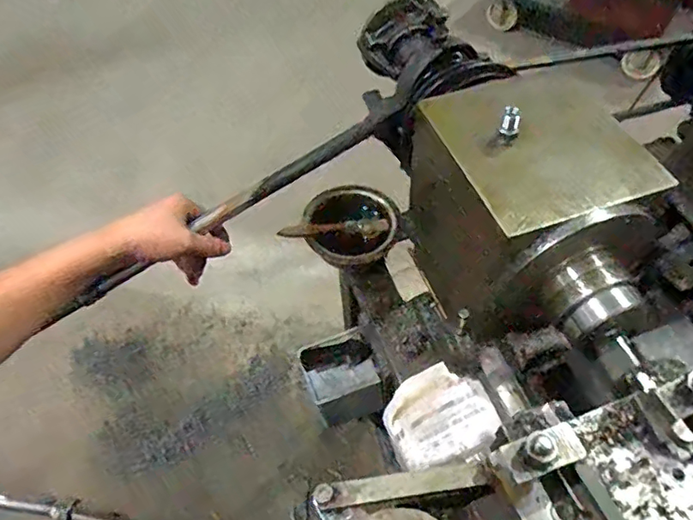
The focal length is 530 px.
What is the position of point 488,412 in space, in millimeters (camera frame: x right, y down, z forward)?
(158, 169, 578)

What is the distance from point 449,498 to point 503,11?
244.8 cm

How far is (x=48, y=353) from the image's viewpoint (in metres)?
1.35

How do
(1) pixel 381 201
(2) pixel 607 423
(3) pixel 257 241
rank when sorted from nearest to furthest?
(2) pixel 607 423
(1) pixel 381 201
(3) pixel 257 241

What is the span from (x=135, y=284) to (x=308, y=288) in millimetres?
478

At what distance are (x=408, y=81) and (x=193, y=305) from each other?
3.765 feet

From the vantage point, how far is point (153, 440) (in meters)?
1.41

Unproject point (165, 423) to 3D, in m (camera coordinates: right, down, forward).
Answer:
(-0.479, 0.435, 1.417)

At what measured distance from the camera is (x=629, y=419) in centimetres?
39.5

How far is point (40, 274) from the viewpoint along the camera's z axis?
44.5cm

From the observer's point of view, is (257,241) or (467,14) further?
(467,14)

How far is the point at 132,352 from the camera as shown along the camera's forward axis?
1.43 meters

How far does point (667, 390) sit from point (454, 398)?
0.843 ft

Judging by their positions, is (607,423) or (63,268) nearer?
(607,423)

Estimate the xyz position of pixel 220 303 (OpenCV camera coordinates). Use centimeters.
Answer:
(-36.7, 12.8, 156.4)

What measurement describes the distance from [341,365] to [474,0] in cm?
227.7

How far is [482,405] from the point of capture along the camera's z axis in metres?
0.58

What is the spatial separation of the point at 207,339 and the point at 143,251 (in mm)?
1050

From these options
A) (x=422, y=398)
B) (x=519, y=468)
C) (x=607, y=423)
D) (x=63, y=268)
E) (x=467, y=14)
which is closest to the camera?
(x=519, y=468)

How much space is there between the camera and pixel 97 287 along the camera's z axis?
0.50m

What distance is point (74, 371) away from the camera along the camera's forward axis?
4.500 feet

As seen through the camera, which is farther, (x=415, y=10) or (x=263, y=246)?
(x=263, y=246)

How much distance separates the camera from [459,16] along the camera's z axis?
246.8cm
